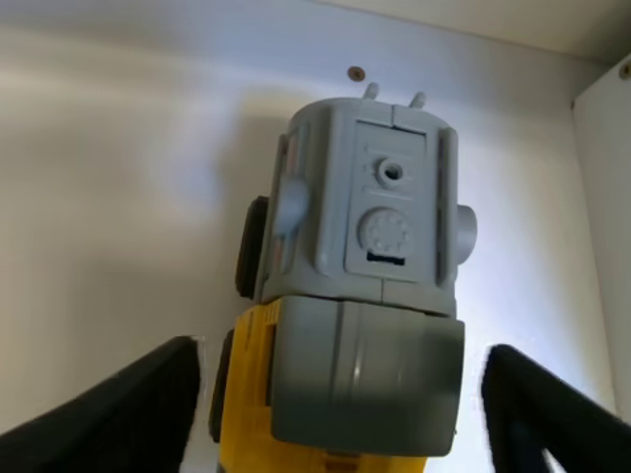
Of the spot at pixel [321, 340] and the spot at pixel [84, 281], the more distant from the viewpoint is the spot at pixel [84, 281].
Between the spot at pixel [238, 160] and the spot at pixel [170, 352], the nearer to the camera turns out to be the spot at pixel [170, 352].
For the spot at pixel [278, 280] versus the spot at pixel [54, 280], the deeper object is the spot at pixel [54, 280].
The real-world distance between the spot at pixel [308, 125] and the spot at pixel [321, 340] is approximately five centimetres.
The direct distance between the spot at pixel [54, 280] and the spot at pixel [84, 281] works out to one centimetre.
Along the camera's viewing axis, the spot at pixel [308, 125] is eleven centimetres out.
